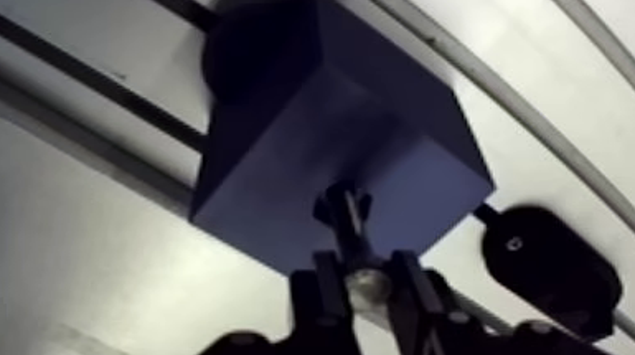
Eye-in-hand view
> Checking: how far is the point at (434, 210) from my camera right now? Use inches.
8.3 in
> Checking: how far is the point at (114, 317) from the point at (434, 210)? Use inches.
7.7 in
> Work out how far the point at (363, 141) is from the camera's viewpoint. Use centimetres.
19.5 cm
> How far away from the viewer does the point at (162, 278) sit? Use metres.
0.306 m
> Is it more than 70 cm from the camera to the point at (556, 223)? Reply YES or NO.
NO
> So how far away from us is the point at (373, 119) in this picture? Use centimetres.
19.1 cm
